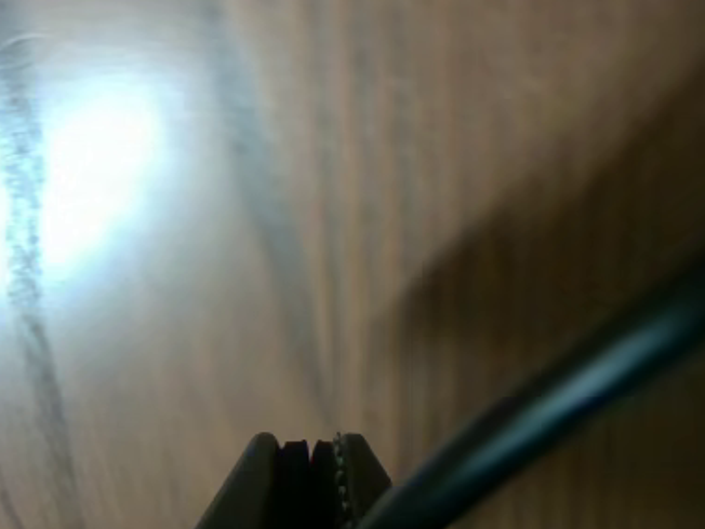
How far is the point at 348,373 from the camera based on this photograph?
0.437 ft

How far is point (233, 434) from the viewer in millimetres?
140

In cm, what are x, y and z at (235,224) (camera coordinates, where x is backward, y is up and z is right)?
(-12.3, 0.8, -2.4)

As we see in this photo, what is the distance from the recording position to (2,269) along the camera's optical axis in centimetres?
12.8

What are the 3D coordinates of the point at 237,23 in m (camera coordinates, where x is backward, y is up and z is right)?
(-0.110, 0.045, -0.022)

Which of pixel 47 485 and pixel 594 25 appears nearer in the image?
pixel 594 25

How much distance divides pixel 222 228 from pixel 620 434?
95mm

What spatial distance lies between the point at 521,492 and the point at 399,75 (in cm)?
9.3

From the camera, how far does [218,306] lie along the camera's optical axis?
12.9 centimetres

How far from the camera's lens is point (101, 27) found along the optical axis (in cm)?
11.1

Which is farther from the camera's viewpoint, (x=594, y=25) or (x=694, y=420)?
(x=694, y=420)

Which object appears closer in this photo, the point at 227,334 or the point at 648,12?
the point at 648,12

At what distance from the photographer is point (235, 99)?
11.4cm

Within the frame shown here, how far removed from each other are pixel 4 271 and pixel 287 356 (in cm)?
6.6

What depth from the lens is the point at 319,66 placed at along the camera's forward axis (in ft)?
0.368

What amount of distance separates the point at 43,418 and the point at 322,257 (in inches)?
3.16

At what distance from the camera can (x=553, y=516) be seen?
0.454ft

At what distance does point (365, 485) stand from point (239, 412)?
69 millimetres

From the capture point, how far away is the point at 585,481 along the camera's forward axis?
0.135 m

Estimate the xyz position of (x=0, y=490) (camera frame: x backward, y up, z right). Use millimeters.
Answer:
(-149, -58, -91)

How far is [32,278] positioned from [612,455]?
0.132 meters
